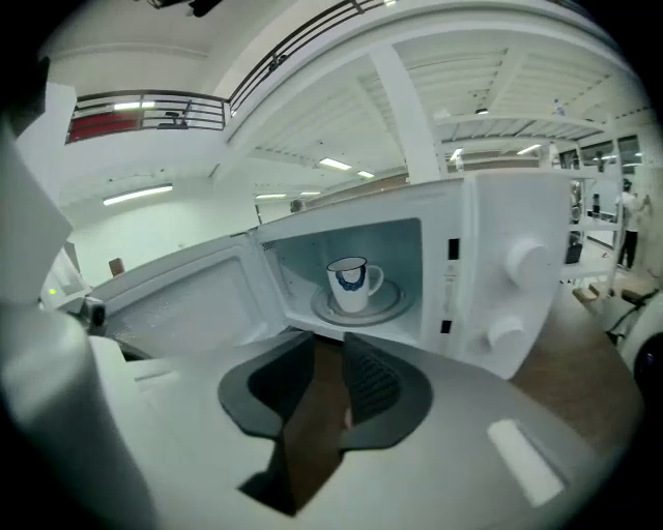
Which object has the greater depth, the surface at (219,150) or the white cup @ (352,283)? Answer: The surface at (219,150)
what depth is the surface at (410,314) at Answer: 24.0 cm
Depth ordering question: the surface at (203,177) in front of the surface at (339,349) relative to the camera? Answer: Nope
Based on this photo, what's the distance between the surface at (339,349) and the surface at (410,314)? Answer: 14.0 cm
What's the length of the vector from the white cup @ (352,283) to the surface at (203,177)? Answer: 393.8 cm
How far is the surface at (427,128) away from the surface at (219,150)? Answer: 268.2 cm
